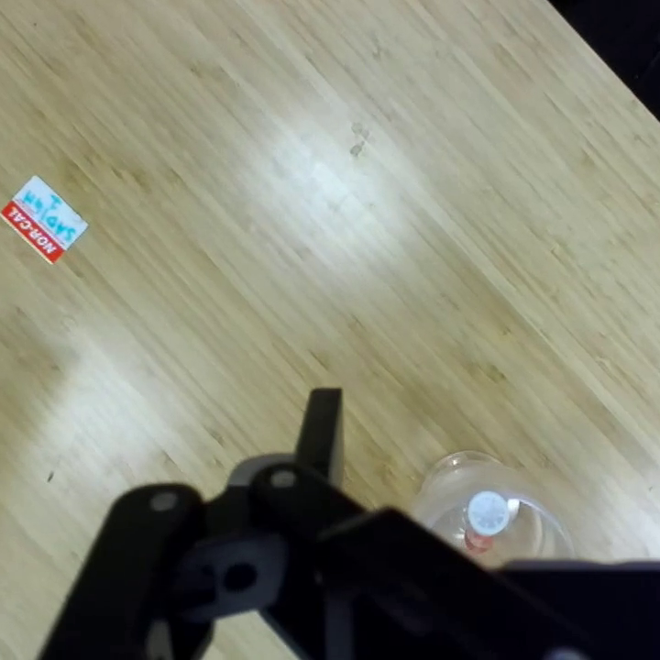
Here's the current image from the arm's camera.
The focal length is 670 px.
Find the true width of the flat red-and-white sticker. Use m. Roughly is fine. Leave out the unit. 0.05
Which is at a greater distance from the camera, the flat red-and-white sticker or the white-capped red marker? flat red-and-white sticker
